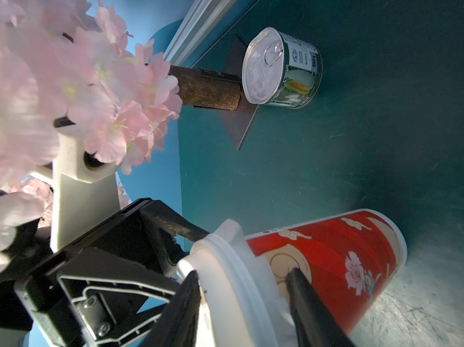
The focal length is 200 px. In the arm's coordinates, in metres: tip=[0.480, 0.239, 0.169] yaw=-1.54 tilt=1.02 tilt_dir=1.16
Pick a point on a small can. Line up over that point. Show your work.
Small can: at (282, 66)
Going straight down, the gripper lands at: (241, 288)
Error right in the image: about -0.080 m (as if seen from straight overhead; perspective puts the point's pixel right of the landing spot)
Error up in the image: about 0.142 m
Image right, in the arm's axes = (cos(yaw), sin(yaw)) = (cos(-1.54), sin(-1.54)) = (0.031, -1.000)
Image up, in the arm's axes = (-sin(yaw), cos(yaw)) = (1.000, 0.031)
Move = error right * image right + error up * image up = -0.080 * (0.031, -1.000) + 0.142 * (1.000, 0.031) = (0.140, 0.084) m
Goal = tip + move = (0.480, 0.239) + (0.140, 0.084) = (0.620, 0.323) m
Distance to move = sqrt(0.140^2 + 0.084^2) = 0.163 m
Lined up already (within 0.02 m)? 0.163 >= 0.02, so no
